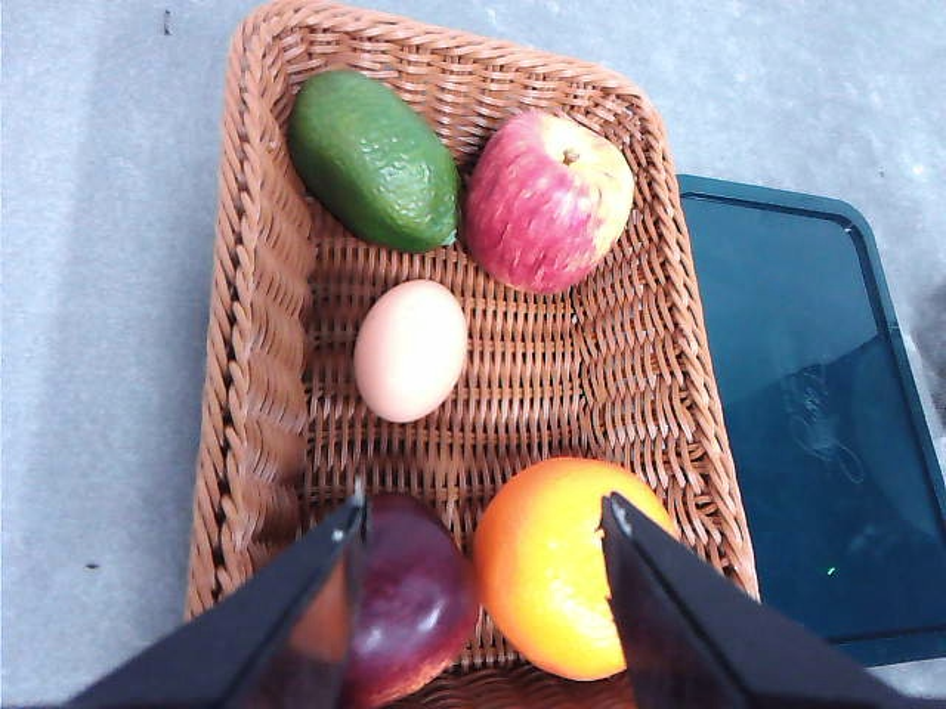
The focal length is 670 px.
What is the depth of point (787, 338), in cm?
39.2
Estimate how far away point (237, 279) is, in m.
0.23
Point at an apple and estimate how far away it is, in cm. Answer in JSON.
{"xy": [547, 201], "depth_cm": 27.0}
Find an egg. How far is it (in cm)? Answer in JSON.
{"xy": [410, 350], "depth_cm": 25.6}
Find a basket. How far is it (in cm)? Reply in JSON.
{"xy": [268, 340], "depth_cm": 24.1}
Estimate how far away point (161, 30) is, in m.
0.33
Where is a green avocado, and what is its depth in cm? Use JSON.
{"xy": [373, 161], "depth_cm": 26.8}
